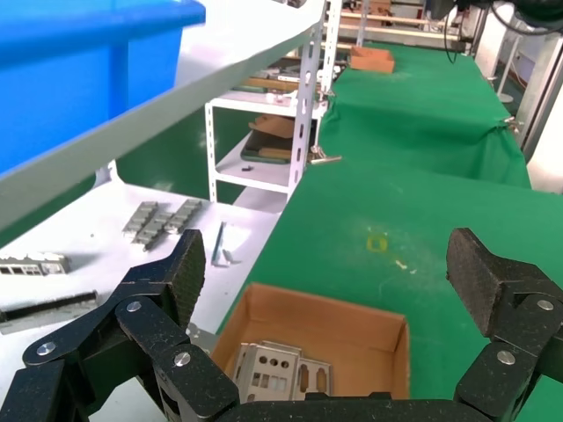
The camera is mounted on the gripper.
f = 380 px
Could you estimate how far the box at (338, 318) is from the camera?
42.0 cm
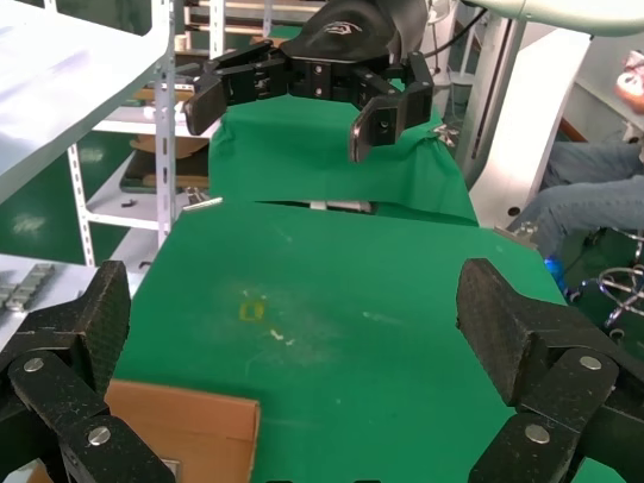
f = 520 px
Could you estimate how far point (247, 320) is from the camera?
66.4 cm
